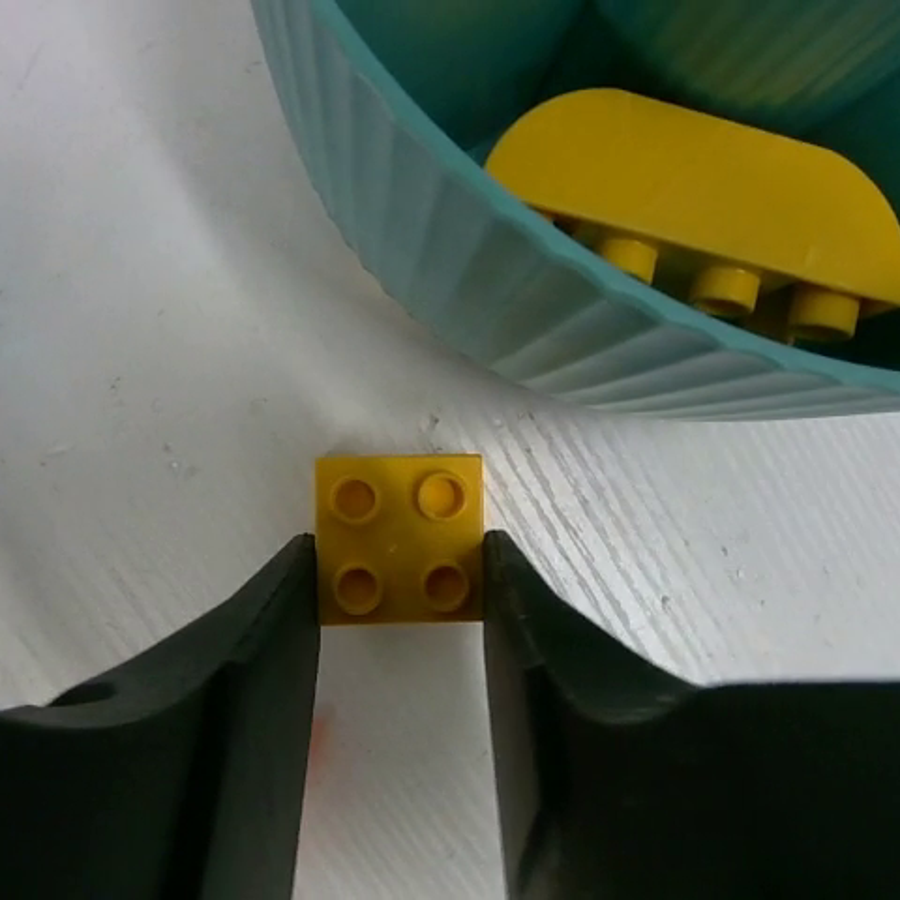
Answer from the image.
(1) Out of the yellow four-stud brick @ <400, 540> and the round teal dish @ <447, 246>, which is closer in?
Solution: round teal dish
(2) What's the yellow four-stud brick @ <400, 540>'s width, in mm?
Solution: 30
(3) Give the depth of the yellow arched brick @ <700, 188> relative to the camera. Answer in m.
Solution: 0.100
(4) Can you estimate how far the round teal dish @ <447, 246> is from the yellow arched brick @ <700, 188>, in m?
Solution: 0.042
